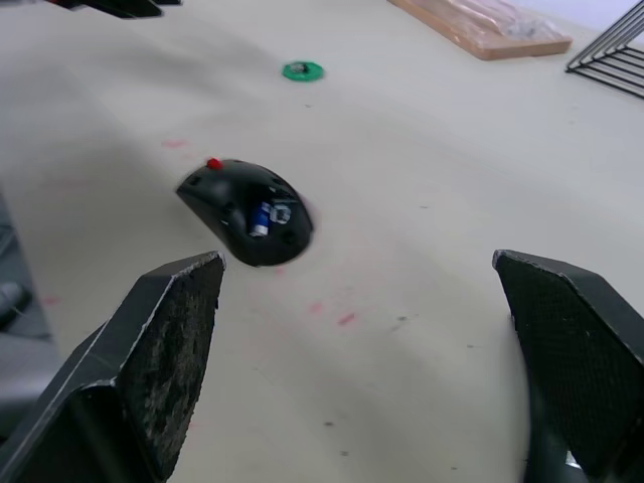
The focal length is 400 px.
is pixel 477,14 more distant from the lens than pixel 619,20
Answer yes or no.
Yes.
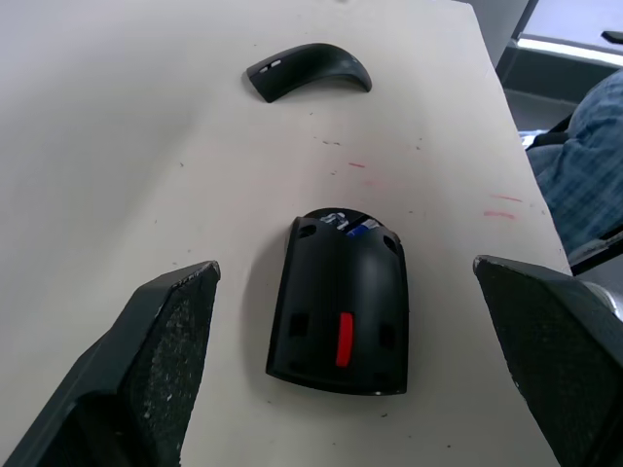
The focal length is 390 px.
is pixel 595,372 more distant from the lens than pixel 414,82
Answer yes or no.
No.
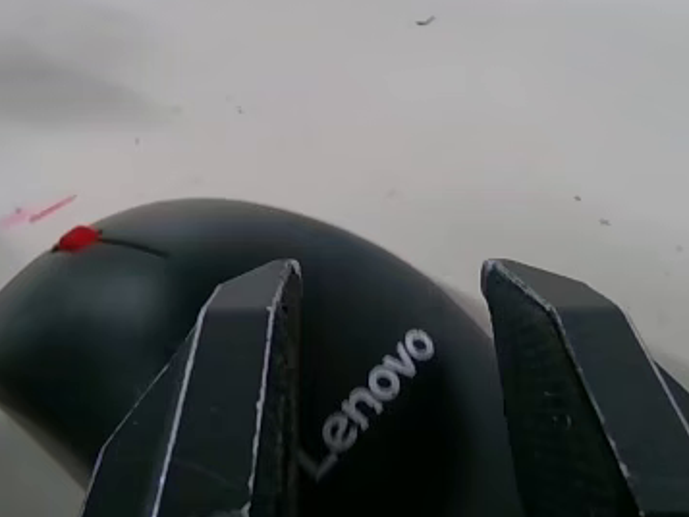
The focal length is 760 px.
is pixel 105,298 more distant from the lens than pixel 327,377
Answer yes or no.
Yes.
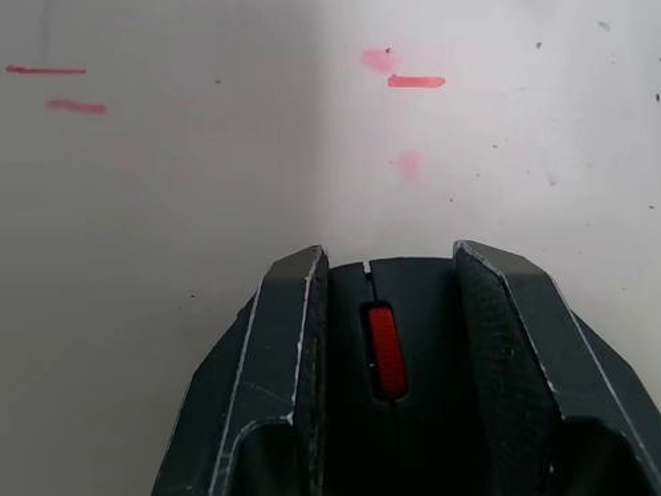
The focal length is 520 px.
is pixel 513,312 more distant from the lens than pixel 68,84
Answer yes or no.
No.
